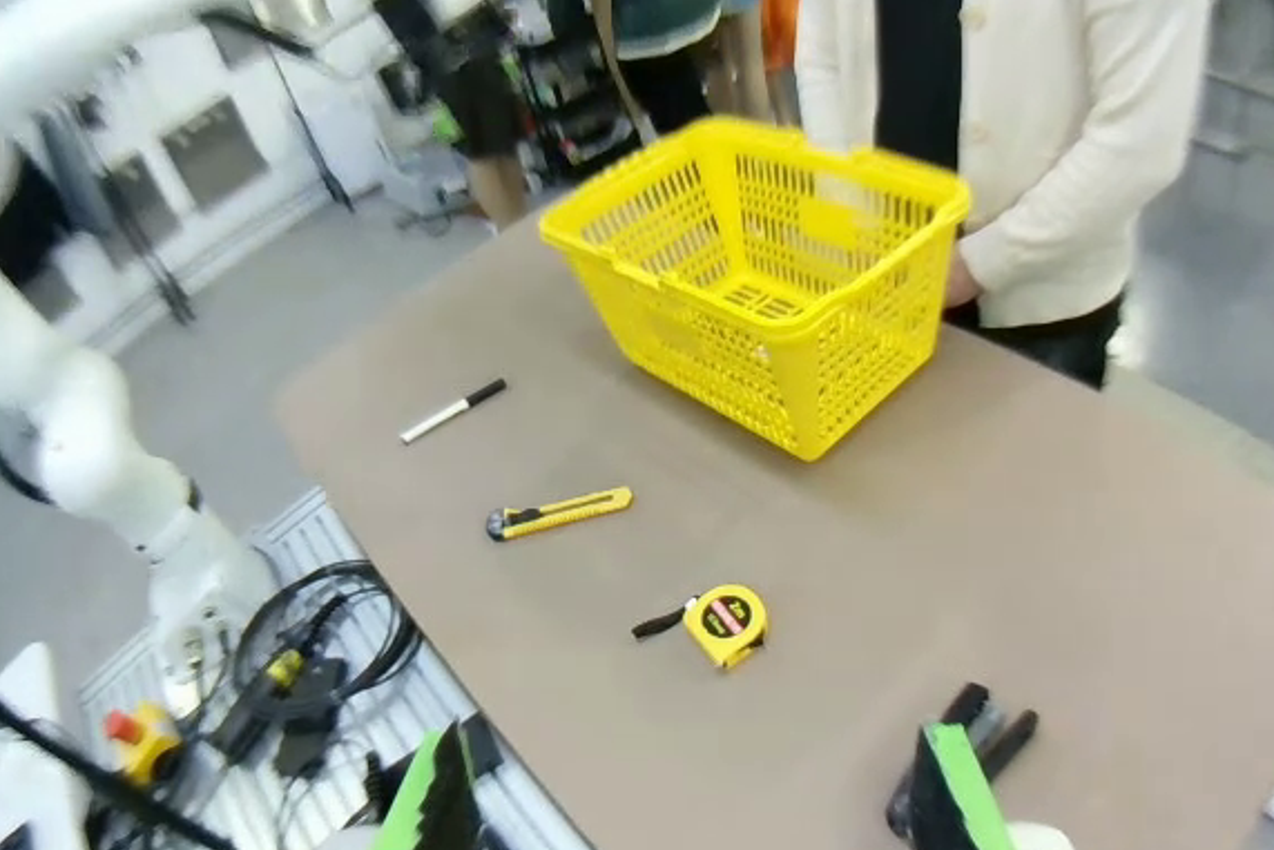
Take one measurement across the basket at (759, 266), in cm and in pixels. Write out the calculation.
Physical size ≈ 27.9 cm
Edges: (678, 389), (816, 148)
Size in the image = √((816 - 678)² + (389 - 148)²) = 278 px
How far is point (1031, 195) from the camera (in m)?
0.685
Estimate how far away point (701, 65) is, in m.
2.206
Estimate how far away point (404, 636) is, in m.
0.865
